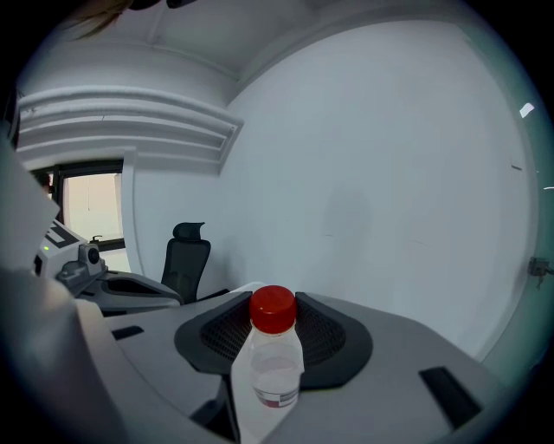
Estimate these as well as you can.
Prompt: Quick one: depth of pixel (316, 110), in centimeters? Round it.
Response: 62 centimeters

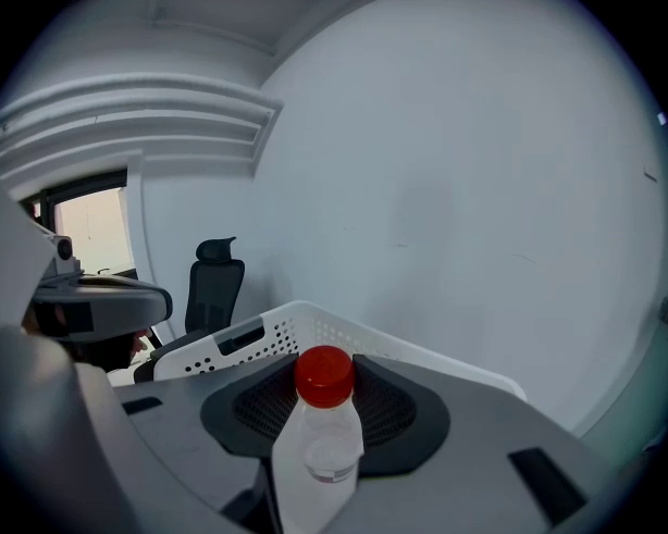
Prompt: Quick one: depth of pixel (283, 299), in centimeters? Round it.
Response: 135 centimeters

